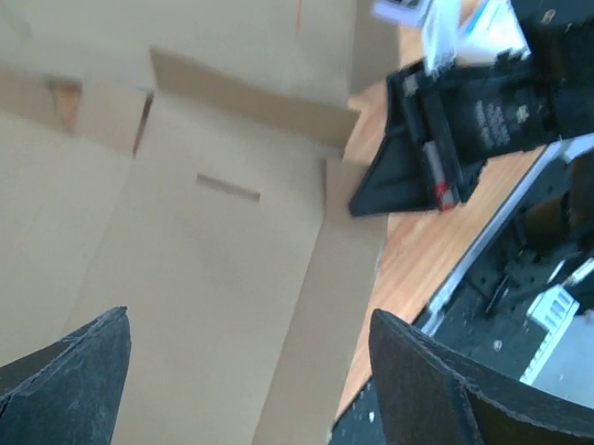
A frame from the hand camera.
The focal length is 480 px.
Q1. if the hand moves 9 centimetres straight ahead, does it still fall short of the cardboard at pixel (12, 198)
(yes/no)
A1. yes

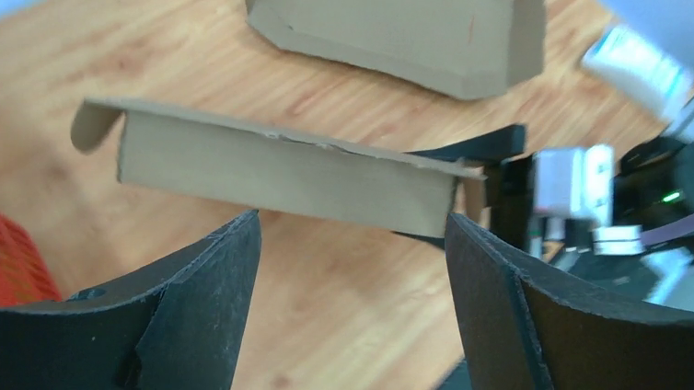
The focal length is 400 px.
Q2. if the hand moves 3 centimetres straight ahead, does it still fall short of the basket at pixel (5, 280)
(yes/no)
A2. yes

